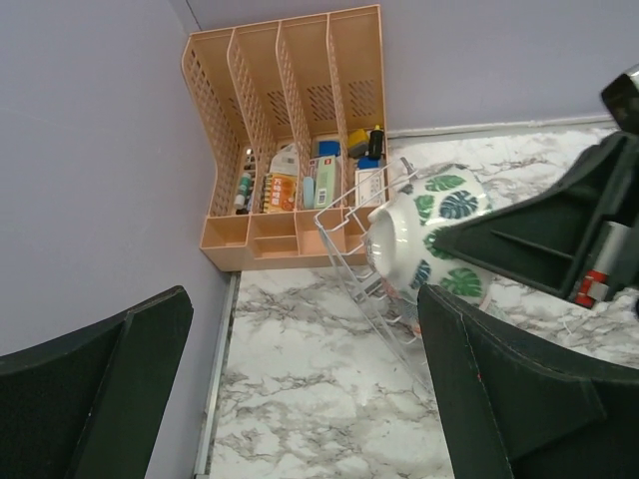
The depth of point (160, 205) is 557 mm.
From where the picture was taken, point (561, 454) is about 62 mm away.
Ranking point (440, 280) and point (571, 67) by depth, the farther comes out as point (571, 67).
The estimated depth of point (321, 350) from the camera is 627 mm.
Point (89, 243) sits 421 mm from the camera.
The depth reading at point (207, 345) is 664 mm.
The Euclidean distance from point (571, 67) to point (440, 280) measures 659 mm.
